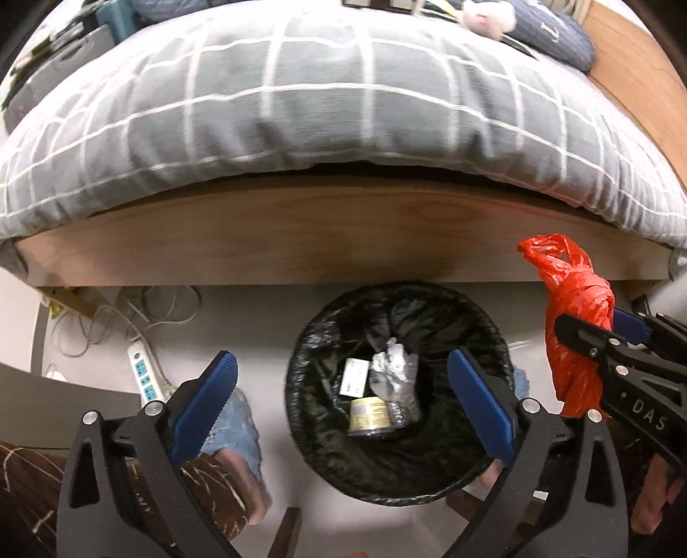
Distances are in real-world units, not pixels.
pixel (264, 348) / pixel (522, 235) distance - 0.506 m
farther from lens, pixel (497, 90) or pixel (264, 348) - Pixel (264, 348)
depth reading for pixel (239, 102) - 0.103 m
